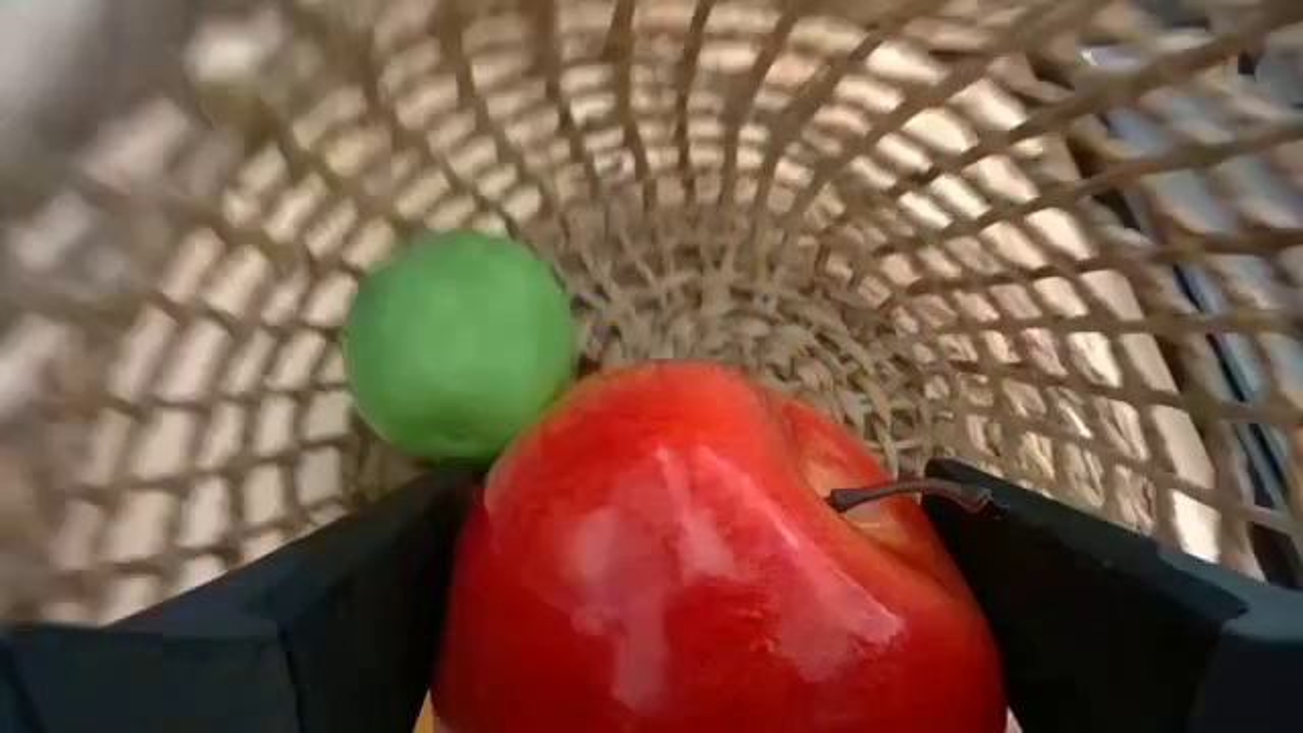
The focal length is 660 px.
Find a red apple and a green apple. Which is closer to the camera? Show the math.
Red apple: pixel (713, 548), depth ≈ 7.2 cm
Green apple: pixel (459, 343), depth ≈ 20.9 cm
Depths: 7.2 < 20.9
Answer: red apple
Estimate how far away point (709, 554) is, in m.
0.072
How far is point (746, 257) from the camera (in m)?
0.312
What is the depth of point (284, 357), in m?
0.224
